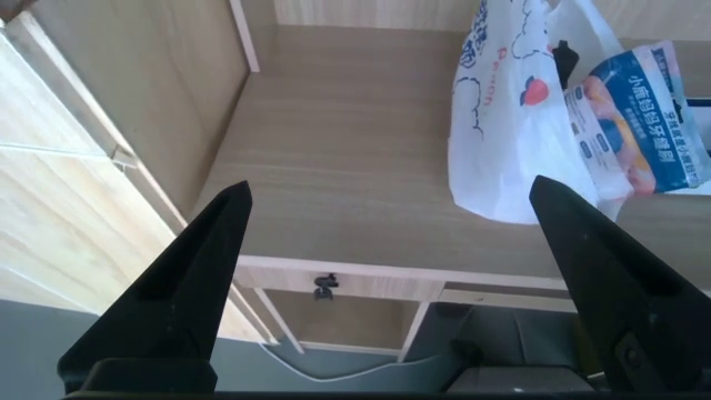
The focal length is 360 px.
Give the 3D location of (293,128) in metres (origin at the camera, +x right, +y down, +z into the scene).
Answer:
(-0.076, -0.109, 0.515)

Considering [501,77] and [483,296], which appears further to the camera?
[483,296]

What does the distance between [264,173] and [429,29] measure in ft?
1.34

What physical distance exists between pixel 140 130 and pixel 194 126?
0.10 m

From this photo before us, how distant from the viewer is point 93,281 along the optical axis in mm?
699

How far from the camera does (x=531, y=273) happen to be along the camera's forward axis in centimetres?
39.0

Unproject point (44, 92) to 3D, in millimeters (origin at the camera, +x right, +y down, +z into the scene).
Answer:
(-235, -89, 287)

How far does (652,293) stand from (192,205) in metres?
0.49

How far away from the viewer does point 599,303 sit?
0.09 metres

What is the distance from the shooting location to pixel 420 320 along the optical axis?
0.66 m

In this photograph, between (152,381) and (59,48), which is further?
(59,48)

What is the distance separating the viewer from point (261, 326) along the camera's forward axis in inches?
33.78

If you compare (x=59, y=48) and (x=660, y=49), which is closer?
(x=59, y=48)

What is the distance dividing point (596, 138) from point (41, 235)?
2.363 feet

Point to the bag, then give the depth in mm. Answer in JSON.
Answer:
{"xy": [501, 167], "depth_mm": 358}

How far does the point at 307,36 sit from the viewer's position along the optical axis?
64.5cm

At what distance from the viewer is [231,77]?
0.54 metres

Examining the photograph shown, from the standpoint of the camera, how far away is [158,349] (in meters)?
0.07
